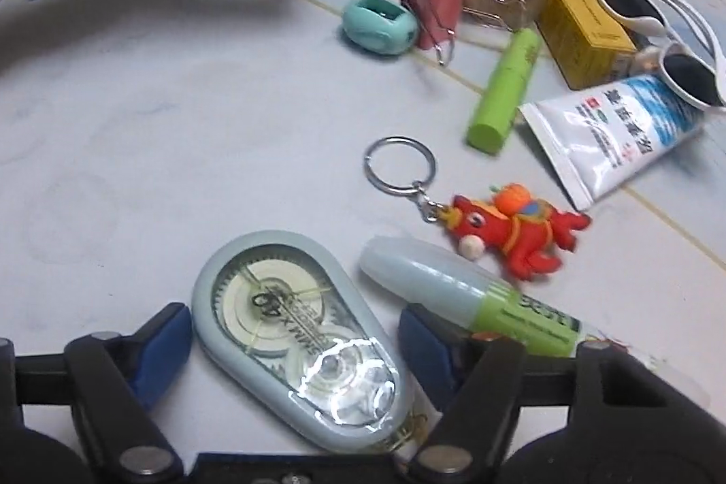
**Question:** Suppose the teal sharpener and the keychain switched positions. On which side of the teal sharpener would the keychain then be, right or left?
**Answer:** left

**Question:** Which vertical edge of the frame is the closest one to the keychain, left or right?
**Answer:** right

